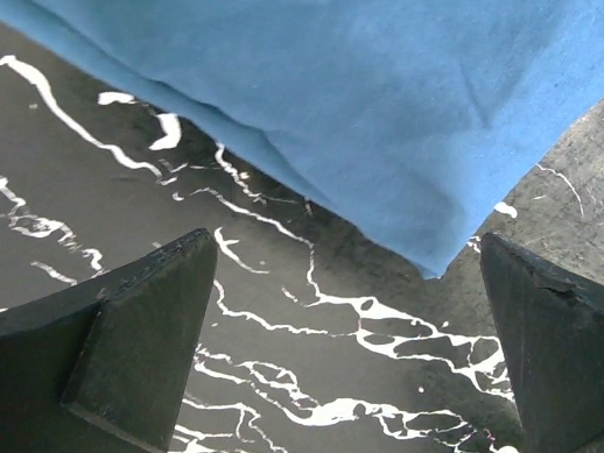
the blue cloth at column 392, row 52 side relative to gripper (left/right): right
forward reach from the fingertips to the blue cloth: 2.1 inches
